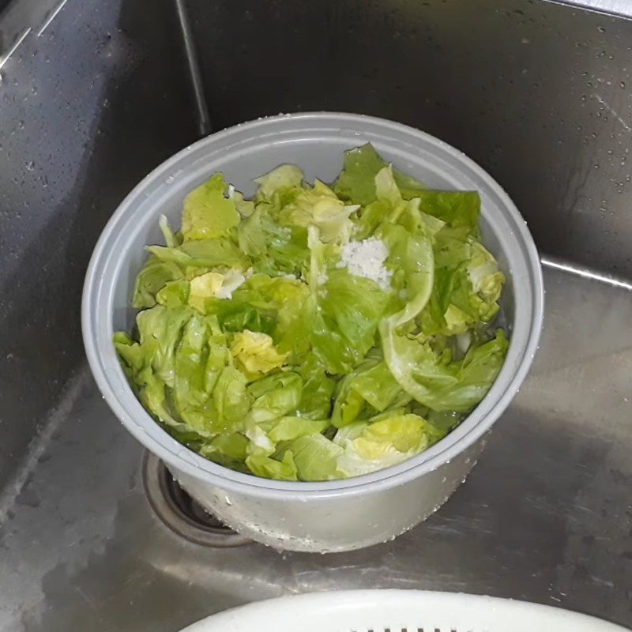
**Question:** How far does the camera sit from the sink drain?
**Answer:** It's 31.6 inches away.

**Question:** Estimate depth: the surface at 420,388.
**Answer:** Roughly 27.3 inches.

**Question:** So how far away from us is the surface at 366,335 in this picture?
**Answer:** It's about 27.5 inches away.

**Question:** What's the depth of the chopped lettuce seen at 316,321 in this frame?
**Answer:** Estimated at 27.7 inches.

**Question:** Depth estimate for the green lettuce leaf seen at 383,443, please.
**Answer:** The green lettuce leaf seen at 383,443 sits about 26.5 inches away.

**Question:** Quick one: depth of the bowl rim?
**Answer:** Roughly 25.2 inches from the viewpoint.

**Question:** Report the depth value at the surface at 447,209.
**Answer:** The surface at 447,209 sits about 28.6 inches away.

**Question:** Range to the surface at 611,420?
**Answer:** Around 32.1 inches.

